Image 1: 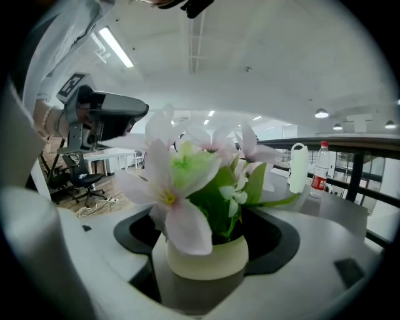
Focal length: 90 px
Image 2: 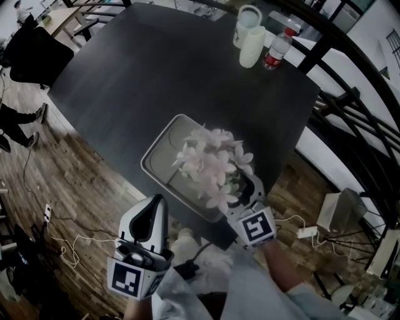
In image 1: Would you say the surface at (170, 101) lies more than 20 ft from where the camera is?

No

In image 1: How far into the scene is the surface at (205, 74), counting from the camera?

~8.2 ft

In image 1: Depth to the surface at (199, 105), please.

~9.4 ft

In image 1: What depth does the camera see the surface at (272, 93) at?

~8.7 ft

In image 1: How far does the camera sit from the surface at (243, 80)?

~8.3 ft

